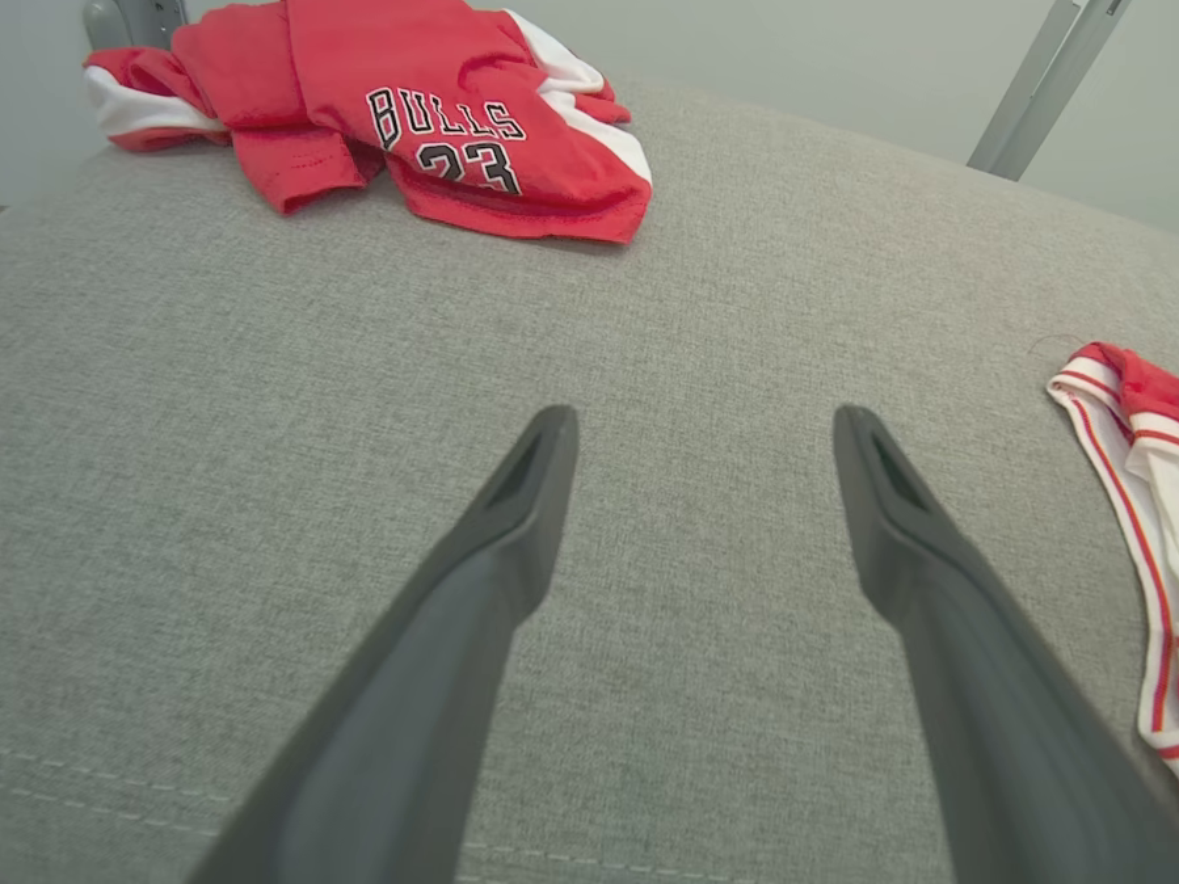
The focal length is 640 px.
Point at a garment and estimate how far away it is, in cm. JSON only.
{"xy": [349, 79], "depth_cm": 25.3}
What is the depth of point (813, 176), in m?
0.374
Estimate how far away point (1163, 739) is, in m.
0.186
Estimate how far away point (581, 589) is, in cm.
18.0
